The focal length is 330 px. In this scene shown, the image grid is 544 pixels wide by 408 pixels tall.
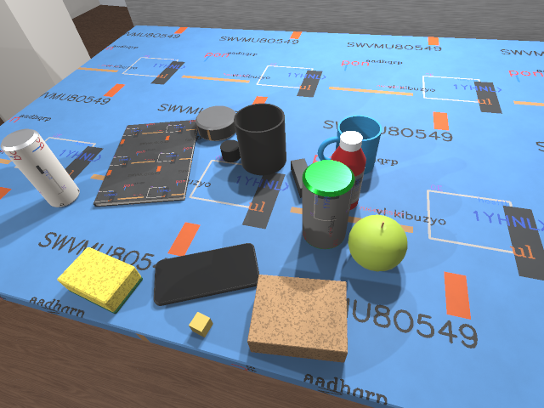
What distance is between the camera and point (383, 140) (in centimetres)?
64.1

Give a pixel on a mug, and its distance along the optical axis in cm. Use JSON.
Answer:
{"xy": [262, 144], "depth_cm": 54.6}

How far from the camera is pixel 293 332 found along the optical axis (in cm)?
36.9

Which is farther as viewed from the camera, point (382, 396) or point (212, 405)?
point (212, 405)

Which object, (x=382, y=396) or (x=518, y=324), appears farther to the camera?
(x=518, y=324)

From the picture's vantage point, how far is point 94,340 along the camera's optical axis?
1.205m

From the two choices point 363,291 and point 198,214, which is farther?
point 198,214

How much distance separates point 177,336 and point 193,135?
0.410m

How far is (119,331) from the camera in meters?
0.439

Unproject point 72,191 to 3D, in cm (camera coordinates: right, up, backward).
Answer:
(-35.1, 2.2, -57.5)

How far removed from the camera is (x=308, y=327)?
37.2cm

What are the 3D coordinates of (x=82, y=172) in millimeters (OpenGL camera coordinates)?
(-370, 62, -639)

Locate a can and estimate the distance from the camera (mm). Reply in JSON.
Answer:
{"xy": [216, 123], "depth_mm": 657}

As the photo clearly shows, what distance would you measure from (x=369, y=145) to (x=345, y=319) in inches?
11.27

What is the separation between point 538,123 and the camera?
2.111 ft

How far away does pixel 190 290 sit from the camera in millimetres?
445

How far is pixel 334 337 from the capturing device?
14.30 inches

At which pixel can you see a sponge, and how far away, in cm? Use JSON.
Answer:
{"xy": [101, 280], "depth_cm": 43.4}

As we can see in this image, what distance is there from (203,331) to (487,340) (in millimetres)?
338

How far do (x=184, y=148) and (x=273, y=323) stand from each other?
1.347 feet
